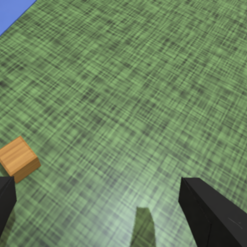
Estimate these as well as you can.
**Question:** Give the depth of the block @ <18, 159> relative to the camera. (Unit: cm) Leave out the unit.
**Answer:** 13.1

**Question:** What depth does the camera see the spot at pixel <85, 123> at (cm)? Leave out the unit.
**Answer:** 16.9

**Question:** How far does the spot at pixel <242, 26> lie from the point of view of this shot (cm)? Leave out the unit.
**Answer:** 24.9

**Question:** closer to camera: the spot at pixel <115, 26> or the spot at pixel <44, 182>?
**Answer:** spot at pixel <44, 182>

**Question:** Is the camera more than 10 cm away from the spot at pixel <64, 212>?
**Answer:** Yes.

**Question:** For this image, determine the depth of the spot at pixel <9, 172>. (Unit: cm) Leave out the unit.
**Answer:** 12.7

